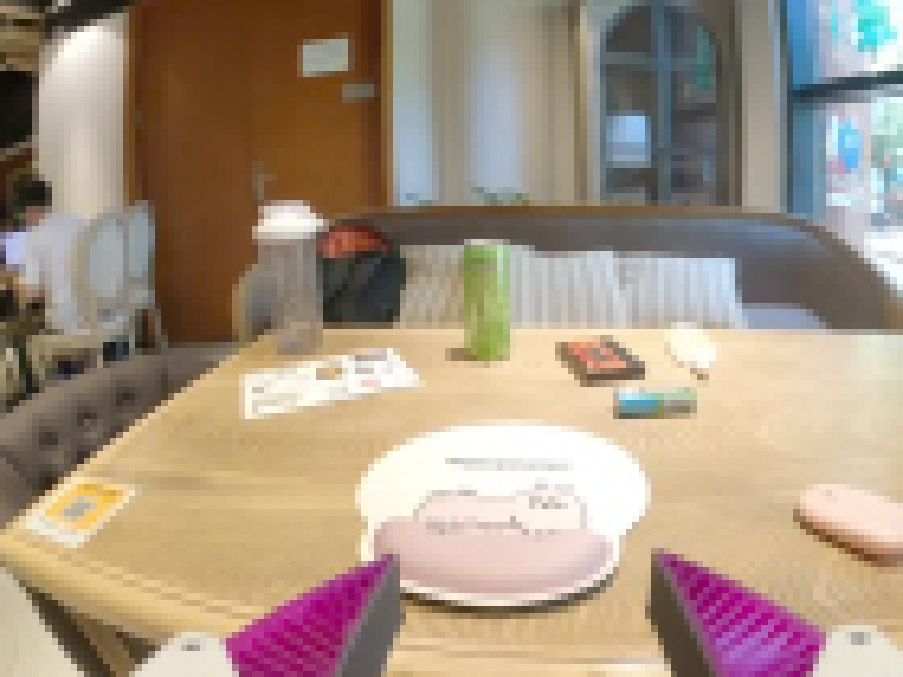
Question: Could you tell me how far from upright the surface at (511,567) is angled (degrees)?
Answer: Approx. 82°

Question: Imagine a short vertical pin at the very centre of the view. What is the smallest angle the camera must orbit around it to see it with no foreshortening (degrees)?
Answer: Approx. 19°

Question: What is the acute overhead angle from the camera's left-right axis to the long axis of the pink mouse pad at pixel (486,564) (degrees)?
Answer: Approx. 5°

